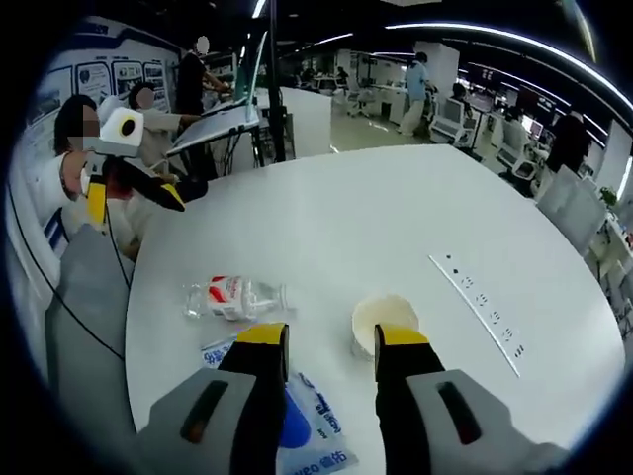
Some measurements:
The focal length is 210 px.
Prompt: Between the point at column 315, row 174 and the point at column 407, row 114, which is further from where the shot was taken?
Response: the point at column 407, row 114

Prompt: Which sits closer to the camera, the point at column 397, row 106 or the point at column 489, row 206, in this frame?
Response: the point at column 489, row 206

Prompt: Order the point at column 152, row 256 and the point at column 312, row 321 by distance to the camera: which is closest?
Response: the point at column 312, row 321

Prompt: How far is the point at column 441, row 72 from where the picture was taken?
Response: 3379 mm

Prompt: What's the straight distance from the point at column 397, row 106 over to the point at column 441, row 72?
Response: 1873 mm

